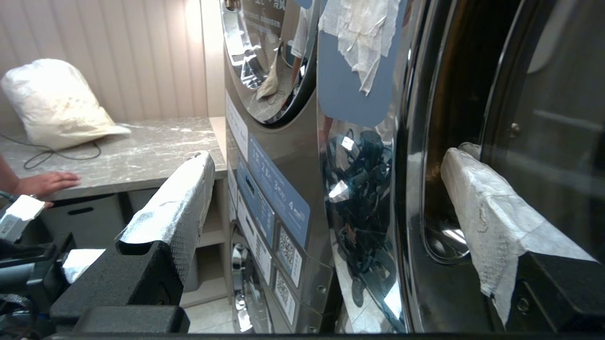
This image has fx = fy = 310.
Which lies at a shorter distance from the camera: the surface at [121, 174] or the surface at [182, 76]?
The surface at [121, 174]
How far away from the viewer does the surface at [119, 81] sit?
Approx. 137 cm
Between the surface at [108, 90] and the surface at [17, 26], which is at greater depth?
The surface at [108, 90]
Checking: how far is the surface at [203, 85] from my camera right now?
Approx. 152 cm
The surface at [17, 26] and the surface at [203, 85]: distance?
Approx. 69 cm
